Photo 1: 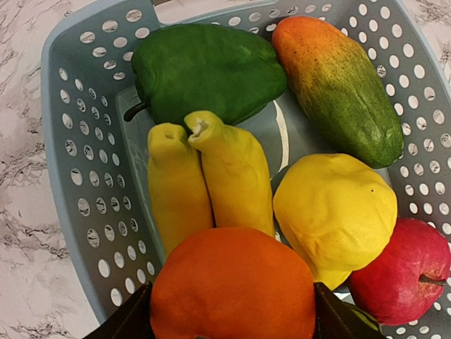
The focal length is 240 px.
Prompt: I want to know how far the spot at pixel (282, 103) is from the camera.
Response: 16.9 cm

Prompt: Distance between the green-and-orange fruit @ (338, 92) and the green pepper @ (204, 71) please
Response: 7.3 cm

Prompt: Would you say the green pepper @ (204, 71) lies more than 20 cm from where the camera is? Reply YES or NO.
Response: NO

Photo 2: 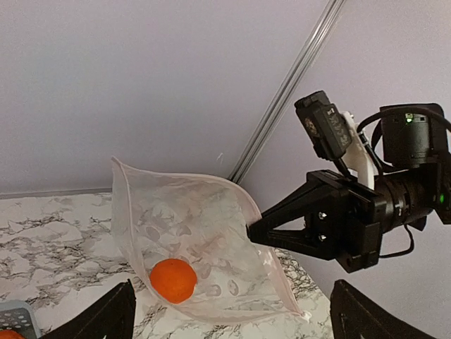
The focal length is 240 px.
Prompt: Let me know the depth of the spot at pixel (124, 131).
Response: 47.2 cm

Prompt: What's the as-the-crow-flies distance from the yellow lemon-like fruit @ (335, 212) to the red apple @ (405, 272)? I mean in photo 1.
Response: 6.4 cm

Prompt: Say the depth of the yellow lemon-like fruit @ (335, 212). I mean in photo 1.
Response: 9.9 cm

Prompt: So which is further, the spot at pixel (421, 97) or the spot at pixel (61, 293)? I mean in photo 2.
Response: the spot at pixel (421, 97)

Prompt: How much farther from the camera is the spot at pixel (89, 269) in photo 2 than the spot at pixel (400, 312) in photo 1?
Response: 24.6 cm

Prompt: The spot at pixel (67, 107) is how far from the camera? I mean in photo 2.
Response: 35.9 cm

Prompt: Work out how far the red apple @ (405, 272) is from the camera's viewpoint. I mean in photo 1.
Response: 10.1 cm

